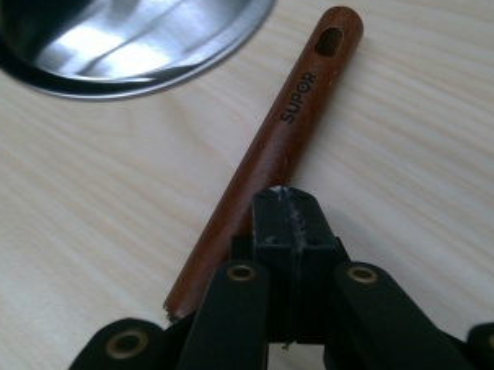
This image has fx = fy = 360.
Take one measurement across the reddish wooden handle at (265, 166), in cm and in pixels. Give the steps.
Physical span ≈ 1.4 cm
Edge pixels: (245, 155), (290, 180)
Apparent span = √((290 − 245)² + (180 − 155)²) = 51 px
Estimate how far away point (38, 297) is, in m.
0.12
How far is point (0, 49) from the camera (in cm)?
16.0
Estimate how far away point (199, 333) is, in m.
0.06
